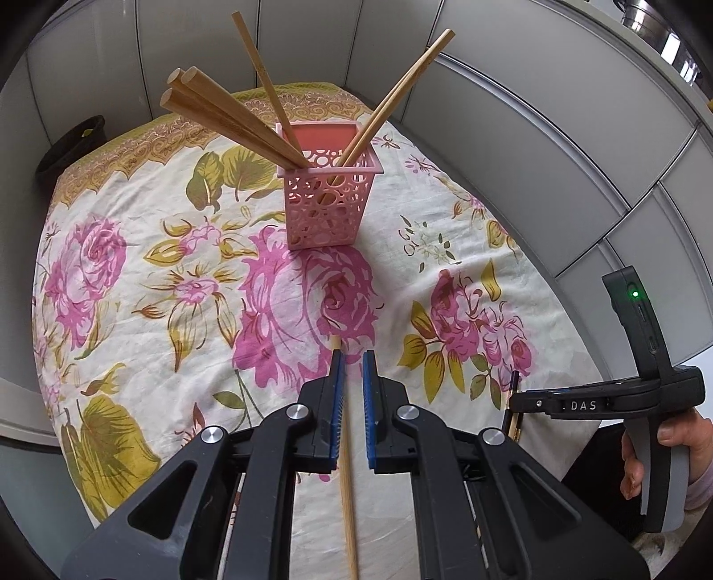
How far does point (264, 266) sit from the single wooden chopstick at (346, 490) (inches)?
8.1in

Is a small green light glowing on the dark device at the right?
Yes, it is

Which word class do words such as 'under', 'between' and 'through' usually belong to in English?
They are usually prepositions.

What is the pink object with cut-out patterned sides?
It is a small basket holding wooden sticks.

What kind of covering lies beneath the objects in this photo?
A floral tablecloth

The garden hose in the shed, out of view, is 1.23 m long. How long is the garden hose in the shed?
The garden hose is 1.23 m long.

